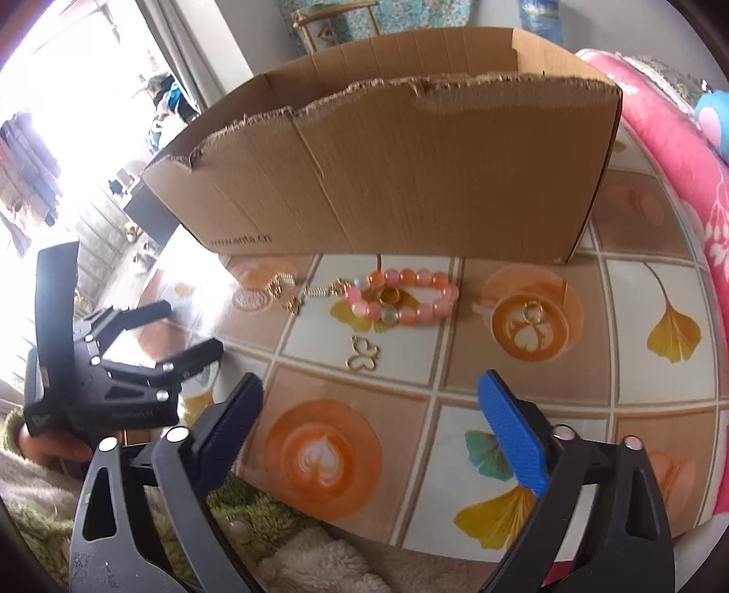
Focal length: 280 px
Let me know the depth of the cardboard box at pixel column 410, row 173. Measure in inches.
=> 6.4 inches.
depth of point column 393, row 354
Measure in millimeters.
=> 205 millimeters.
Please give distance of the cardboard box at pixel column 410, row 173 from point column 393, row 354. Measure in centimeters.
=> 12.3 centimeters.
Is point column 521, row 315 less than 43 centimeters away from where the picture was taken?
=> Yes.
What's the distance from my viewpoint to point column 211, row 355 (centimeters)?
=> 22.6 centimeters.
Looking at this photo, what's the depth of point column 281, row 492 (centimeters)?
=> 17.9 centimeters.
